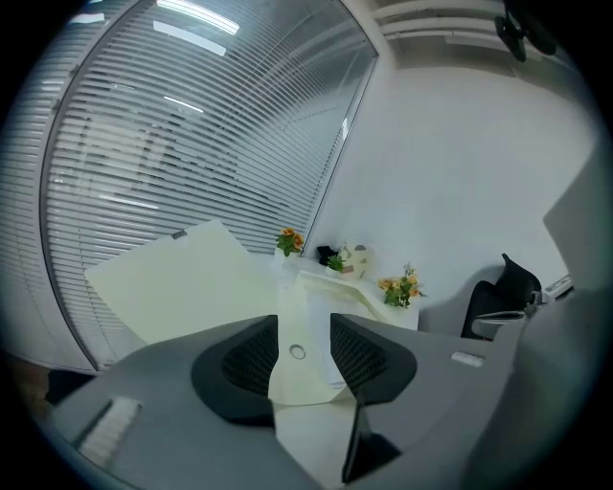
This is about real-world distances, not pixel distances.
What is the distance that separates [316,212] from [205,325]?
684 mm

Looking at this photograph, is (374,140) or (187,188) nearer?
(187,188)

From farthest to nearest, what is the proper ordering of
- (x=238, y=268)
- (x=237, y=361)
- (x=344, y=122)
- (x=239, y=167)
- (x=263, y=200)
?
1. (x=344, y=122)
2. (x=263, y=200)
3. (x=239, y=167)
4. (x=238, y=268)
5. (x=237, y=361)

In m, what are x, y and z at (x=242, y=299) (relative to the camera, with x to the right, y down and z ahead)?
(-0.108, 0.095, 0.225)

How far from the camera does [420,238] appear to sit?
24.95 inches

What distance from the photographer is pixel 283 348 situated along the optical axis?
0.197 m

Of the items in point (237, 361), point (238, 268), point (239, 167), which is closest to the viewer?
point (237, 361)

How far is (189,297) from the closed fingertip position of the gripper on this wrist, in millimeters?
151

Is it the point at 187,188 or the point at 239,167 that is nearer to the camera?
the point at 187,188

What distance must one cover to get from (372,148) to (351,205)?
0.419 m

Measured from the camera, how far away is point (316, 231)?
772 millimetres

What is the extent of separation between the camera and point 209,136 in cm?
33.0

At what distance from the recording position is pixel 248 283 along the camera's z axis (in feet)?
0.902

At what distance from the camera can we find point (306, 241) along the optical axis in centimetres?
77.0

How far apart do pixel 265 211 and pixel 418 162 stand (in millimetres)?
876

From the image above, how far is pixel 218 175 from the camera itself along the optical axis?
0.404 metres

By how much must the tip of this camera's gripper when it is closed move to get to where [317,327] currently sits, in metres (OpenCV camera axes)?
(0.015, 0.120, 0.162)

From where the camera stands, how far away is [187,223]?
1.255 feet

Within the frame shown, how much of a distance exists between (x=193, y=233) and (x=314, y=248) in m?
0.637

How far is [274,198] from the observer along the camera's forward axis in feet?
1.913

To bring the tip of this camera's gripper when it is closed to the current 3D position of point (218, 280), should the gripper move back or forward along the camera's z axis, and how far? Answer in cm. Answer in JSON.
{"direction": "forward", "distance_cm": 9.6}

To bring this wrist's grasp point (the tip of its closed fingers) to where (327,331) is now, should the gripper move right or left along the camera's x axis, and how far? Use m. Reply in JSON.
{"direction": "right", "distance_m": 0.035}

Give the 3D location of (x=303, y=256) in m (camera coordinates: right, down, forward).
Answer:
(-0.017, 0.073, 0.782)

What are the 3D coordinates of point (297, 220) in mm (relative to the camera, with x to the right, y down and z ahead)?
(-44, -116, 715)

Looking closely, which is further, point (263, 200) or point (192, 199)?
point (263, 200)

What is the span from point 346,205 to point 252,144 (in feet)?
2.136

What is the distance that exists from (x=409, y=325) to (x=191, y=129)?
3.039ft
